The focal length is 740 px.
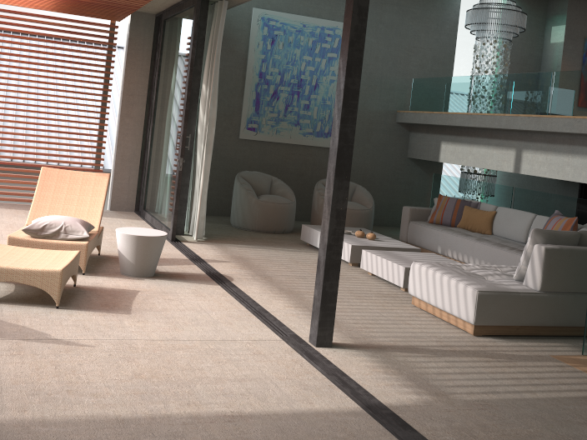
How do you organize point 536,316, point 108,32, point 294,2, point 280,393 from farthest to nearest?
point 294,2, point 108,32, point 536,316, point 280,393

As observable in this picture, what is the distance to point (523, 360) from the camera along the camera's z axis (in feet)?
18.0

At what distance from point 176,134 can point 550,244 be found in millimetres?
4614

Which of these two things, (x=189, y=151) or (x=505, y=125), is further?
(x=505, y=125)

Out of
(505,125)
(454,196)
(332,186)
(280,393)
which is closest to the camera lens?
(280,393)

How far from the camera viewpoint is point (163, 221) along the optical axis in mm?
9203

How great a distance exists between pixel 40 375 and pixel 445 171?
9.98m

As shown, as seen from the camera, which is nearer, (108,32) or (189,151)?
(189,151)

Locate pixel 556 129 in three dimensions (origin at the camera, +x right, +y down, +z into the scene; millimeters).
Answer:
(3149, -1089, 8888)

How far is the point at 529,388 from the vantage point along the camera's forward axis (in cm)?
485

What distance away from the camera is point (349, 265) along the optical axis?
849cm

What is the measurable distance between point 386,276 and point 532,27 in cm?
762

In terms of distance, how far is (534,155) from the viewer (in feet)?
31.7

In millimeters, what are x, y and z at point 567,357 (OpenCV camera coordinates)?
(2017, 1002, 5687)

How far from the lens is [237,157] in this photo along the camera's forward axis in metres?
11.4

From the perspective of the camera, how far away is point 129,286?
6.35 metres

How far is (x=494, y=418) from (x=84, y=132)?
1185cm

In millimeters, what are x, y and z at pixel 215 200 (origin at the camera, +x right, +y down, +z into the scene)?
(-1209, -306, 11424)

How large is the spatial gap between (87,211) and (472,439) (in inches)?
181

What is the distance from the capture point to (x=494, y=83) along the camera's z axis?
1033 cm

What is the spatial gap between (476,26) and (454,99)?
1.85 m

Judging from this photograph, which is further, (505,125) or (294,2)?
(294,2)

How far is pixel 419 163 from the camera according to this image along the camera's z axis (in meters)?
12.7
